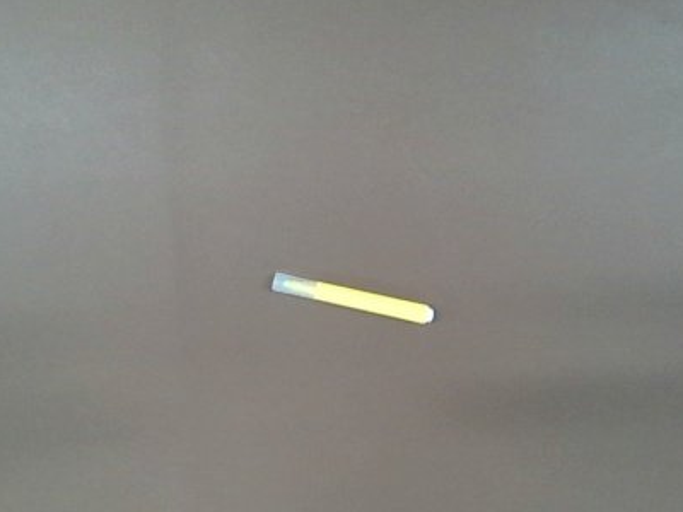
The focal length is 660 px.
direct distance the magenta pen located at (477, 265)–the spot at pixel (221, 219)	can't see any magenta pen
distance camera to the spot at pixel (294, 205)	53.8 cm
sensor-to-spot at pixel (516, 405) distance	55.4 cm
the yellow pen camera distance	54.0 cm
